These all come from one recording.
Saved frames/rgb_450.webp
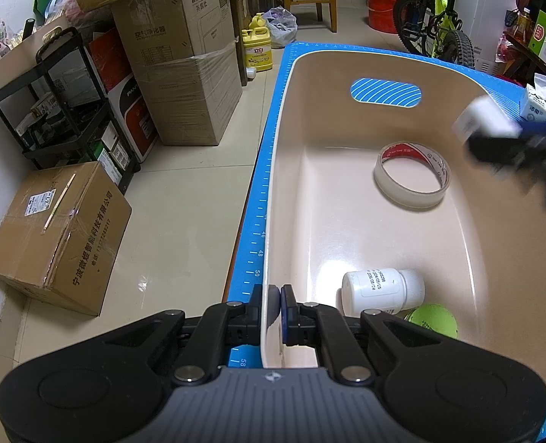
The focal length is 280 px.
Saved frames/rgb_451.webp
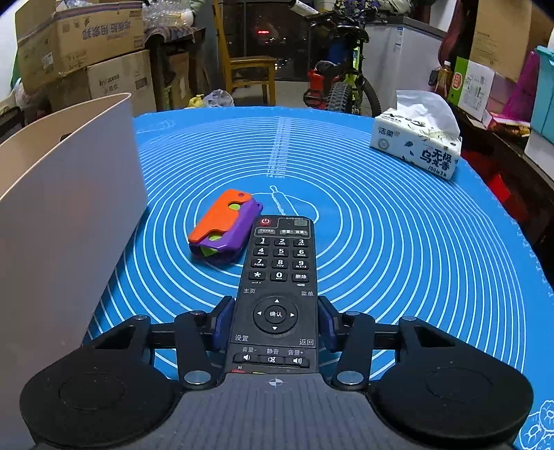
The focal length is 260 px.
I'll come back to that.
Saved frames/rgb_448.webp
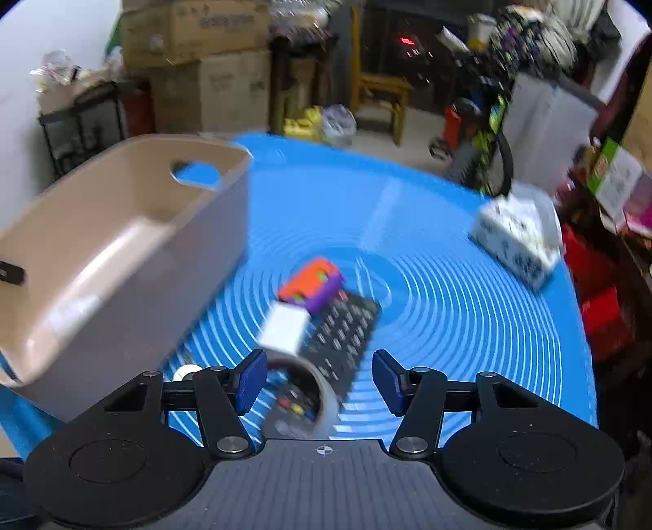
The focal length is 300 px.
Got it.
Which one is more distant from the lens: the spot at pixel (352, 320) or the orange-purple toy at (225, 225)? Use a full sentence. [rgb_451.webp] Of the two, the spot at pixel (352, 320) and the orange-purple toy at (225, 225), the farther is the orange-purple toy at (225, 225).
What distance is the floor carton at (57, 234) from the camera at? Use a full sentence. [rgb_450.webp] The camera sees the floor carton at (57, 234) at a depth of 0.561 m.
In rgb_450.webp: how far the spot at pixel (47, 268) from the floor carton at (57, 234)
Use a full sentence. The real-world distance between the spot at pixel (47, 268) and the floor carton at (57, 234) is approximately 0.095 m.
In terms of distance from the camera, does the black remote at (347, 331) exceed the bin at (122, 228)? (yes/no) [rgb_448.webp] No
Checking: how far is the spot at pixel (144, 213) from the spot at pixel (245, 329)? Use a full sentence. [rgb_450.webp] Measured point to point, the spot at pixel (144, 213) and the spot at pixel (245, 329) are 0.882 m apart.
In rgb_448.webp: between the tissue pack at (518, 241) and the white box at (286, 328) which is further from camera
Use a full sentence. Between the tissue pack at (518, 241) and the white box at (286, 328), the one lying at greater depth is the tissue pack.
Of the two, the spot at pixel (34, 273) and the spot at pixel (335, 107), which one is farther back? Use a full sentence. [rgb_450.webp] Between the spot at pixel (34, 273) and the spot at pixel (335, 107), the one lying at greater depth is the spot at pixel (34, 273).
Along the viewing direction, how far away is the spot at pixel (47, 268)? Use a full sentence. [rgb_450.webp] The spot at pixel (47, 268) has a depth from the camera of 0.509 m.
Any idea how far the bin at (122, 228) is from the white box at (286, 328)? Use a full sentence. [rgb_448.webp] The distance separating the bin at (122, 228) and the white box at (286, 328) is roughly 0.272 m.
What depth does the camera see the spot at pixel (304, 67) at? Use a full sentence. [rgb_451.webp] The spot at pixel (304, 67) lies at roughly 2.507 m from the camera.
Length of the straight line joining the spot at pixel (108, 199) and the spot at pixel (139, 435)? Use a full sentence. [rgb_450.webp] The real-world distance between the spot at pixel (108, 199) and the spot at pixel (139, 435) is approximately 0.844 m.
